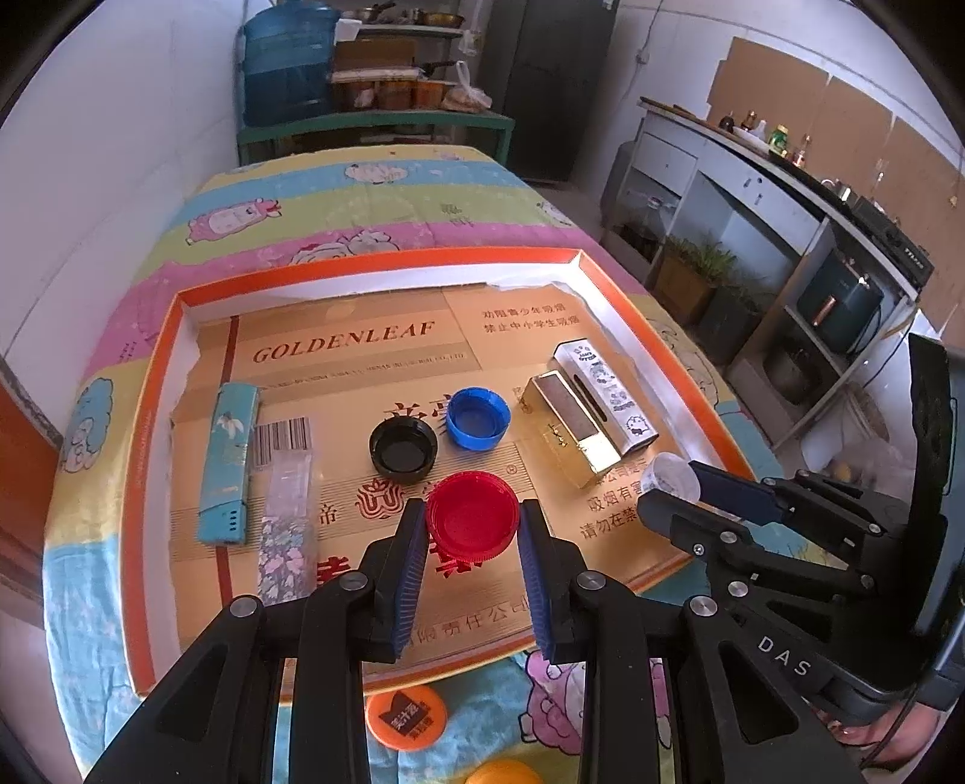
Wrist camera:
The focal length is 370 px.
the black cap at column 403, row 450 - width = 3.0 cm
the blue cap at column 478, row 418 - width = 3.1 cm
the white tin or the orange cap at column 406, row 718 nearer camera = the orange cap
